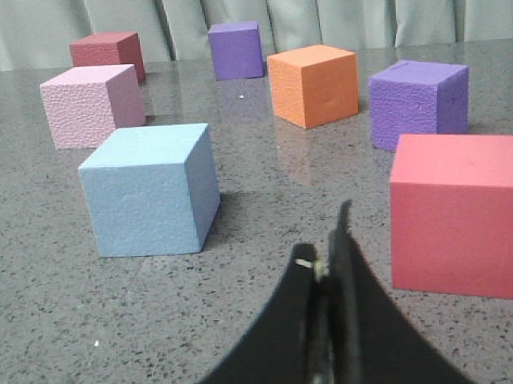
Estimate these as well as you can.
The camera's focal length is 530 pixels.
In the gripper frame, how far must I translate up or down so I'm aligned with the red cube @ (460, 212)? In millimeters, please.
It's 46 mm down in the gripper's frame.
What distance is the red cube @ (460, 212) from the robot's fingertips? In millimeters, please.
140 mm from the fingertips.
